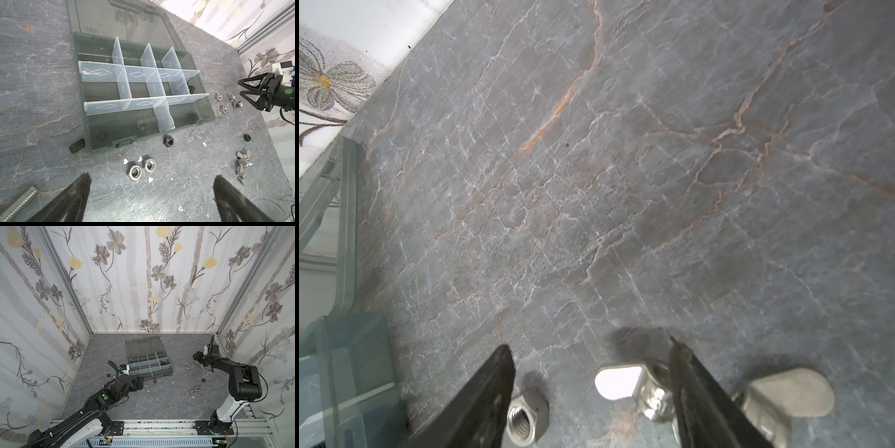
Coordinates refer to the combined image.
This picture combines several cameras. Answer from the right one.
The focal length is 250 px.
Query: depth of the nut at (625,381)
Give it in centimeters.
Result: 12.0 centimeters
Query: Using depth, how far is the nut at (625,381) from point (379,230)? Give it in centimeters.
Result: 28.3 centimeters
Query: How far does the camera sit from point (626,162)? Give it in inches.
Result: 5.6 inches
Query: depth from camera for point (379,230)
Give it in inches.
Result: 10.1 inches
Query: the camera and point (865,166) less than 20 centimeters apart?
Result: yes
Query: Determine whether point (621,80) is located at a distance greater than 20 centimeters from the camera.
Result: no
